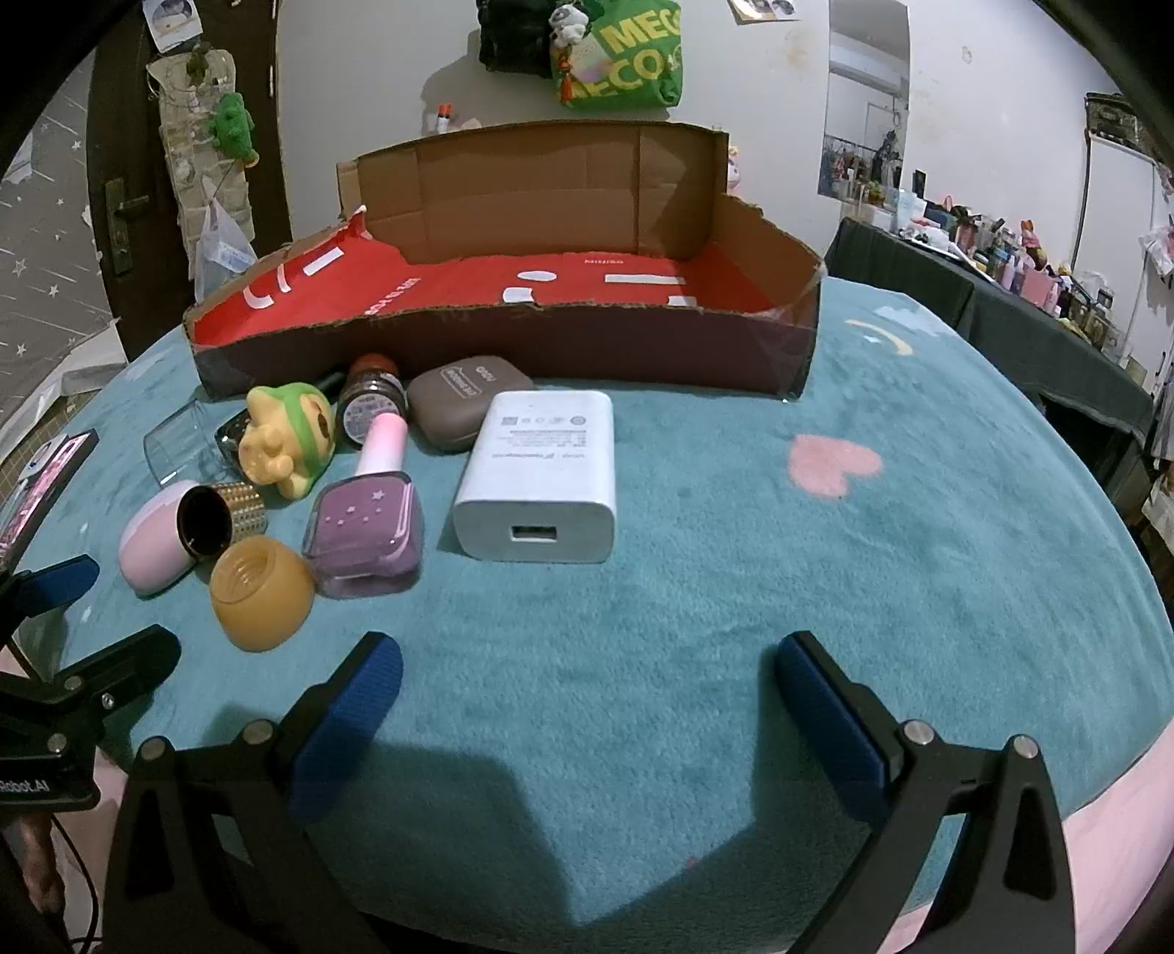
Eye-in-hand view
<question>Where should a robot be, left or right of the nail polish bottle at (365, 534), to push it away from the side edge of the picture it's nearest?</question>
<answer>left</answer>
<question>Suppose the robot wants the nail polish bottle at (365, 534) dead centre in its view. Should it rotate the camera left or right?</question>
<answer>left</answer>
